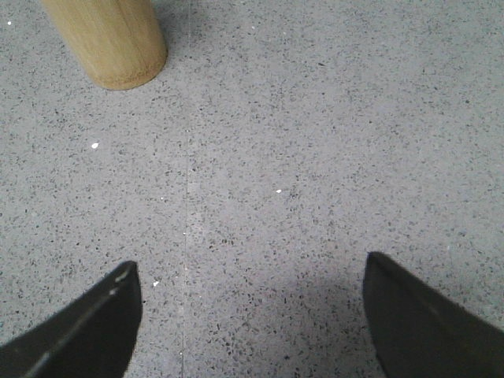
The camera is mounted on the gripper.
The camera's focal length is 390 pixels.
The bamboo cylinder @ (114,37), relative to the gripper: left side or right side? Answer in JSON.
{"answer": "left"}
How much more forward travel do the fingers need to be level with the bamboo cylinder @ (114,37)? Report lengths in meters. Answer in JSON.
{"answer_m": 0.223}
